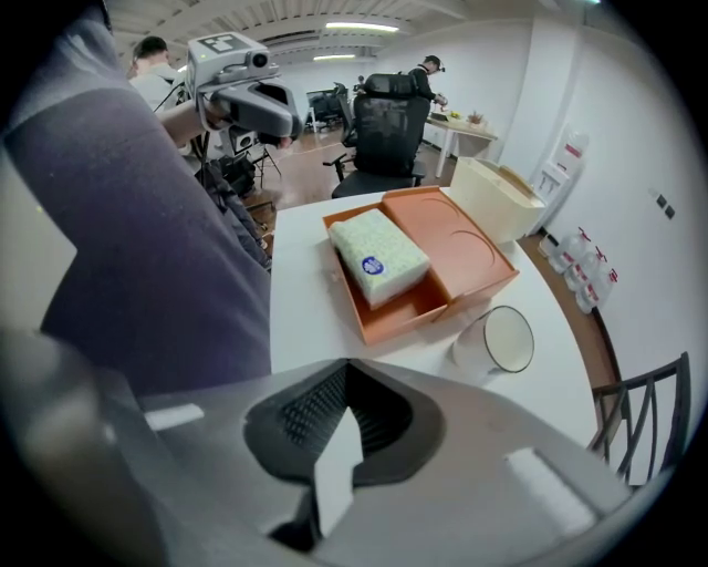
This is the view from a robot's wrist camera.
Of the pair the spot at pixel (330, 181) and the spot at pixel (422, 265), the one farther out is the spot at pixel (330, 181).
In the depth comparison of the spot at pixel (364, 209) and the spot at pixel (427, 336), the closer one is the spot at pixel (427, 336).
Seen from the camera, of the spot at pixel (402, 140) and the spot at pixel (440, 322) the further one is the spot at pixel (402, 140).
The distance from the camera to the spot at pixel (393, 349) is 22.0 cm.
